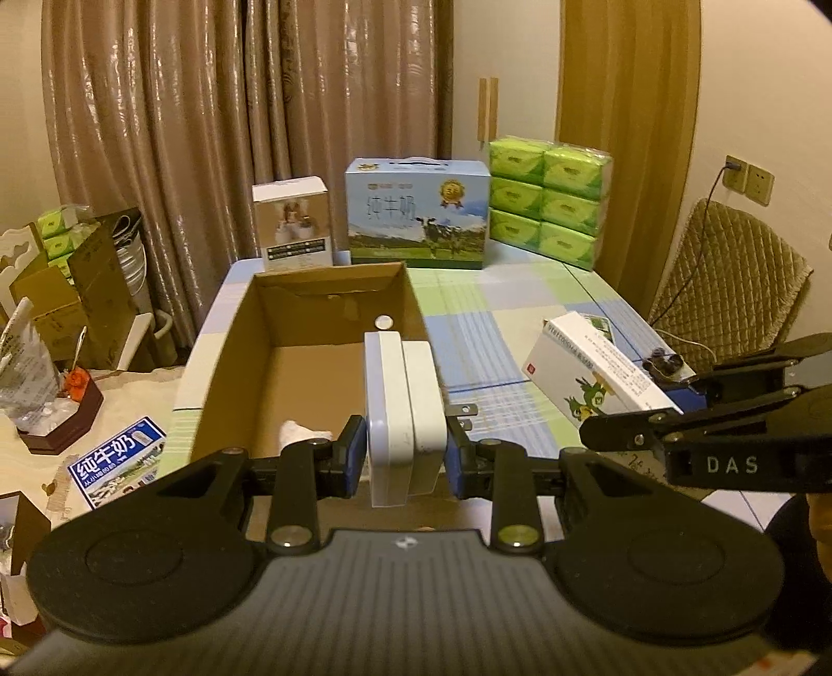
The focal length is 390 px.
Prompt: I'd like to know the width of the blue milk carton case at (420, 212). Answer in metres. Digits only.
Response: 0.270

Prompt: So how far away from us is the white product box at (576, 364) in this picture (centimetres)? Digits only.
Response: 18.3

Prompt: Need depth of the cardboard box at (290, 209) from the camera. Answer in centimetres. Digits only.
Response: 63.8

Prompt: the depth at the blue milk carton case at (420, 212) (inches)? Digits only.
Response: 28.4

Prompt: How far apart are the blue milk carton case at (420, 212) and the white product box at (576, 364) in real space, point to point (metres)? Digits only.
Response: 0.593

